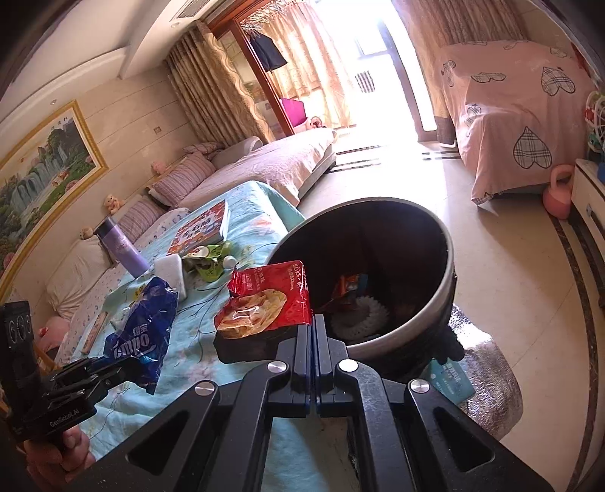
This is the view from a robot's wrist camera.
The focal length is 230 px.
Does the spot at pixel (241, 252) appear deeper in the image than the spot at pixel (267, 83)?

No.

does the spot at pixel (272, 109) exceed 1.2 m in distance from the camera

Yes.

Is the spot at pixel (254, 401) less than 0.076 m away from where the picture was taken?

Yes.

What is the distance between the camera and the spot at pixel (346, 110)?

2.91 m.

Does the spot at pixel (152, 261) lie farther from the camera than the spot at pixel (222, 114)?

No.

What is the Euclidean distance between the spot at pixel (346, 110) and the spot at pixel (152, 261)?

3.38 m.

